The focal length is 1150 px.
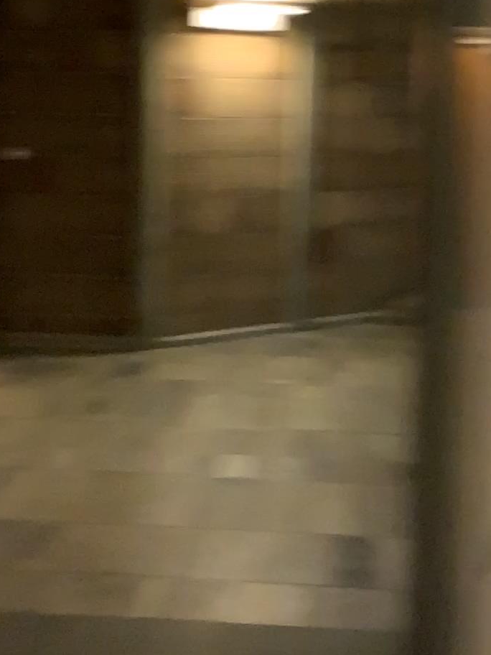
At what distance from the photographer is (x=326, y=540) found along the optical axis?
160 inches

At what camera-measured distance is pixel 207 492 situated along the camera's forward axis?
4.55 metres

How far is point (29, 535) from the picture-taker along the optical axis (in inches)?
162

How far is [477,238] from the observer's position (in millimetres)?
1953
